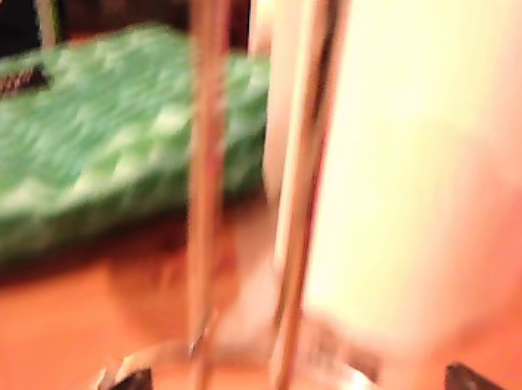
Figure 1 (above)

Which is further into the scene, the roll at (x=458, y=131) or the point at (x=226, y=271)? point at (x=226, y=271)
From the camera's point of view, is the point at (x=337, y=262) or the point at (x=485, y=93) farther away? point at (x=337, y=262)
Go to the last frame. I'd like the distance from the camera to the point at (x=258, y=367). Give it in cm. 23.3
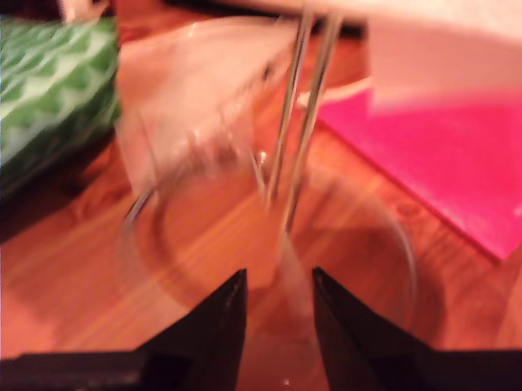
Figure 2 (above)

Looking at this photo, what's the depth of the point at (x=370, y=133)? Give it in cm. 26.6
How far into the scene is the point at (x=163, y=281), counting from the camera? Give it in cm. 17.0
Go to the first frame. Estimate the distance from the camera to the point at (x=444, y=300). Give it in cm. 22.1
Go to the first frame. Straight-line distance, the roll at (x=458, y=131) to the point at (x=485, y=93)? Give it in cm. 1.3
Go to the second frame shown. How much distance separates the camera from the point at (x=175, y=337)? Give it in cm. 8.6
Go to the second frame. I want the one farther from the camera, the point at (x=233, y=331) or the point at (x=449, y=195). point at (x=449, y=195)
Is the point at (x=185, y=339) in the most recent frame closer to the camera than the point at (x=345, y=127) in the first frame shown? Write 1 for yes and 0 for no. 1
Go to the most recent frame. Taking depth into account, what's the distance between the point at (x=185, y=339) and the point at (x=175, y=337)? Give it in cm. 0.3
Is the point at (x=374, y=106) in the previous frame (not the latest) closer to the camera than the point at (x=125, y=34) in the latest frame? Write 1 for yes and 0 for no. 1
